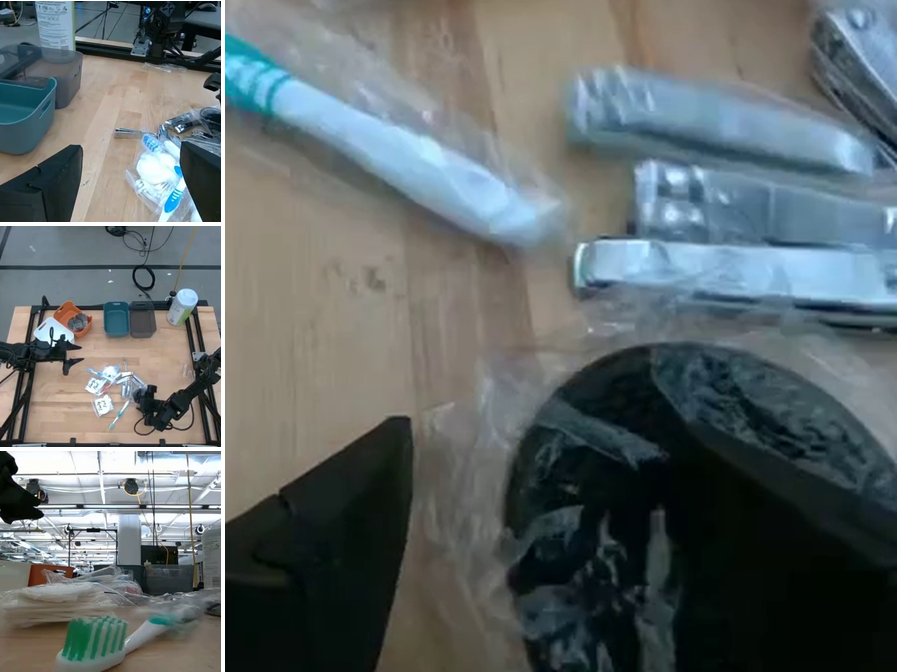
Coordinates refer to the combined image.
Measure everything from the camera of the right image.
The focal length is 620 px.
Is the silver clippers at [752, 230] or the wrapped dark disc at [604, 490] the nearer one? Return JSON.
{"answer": "wrapped dark disc"}
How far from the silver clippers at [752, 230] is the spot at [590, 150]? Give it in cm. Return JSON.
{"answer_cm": 4}
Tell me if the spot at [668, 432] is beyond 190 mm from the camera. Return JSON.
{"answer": false}
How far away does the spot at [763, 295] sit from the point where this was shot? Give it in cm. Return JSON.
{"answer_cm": 12}
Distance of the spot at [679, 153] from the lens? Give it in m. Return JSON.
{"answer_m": 0.13}
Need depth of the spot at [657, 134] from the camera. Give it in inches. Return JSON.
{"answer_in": 5}
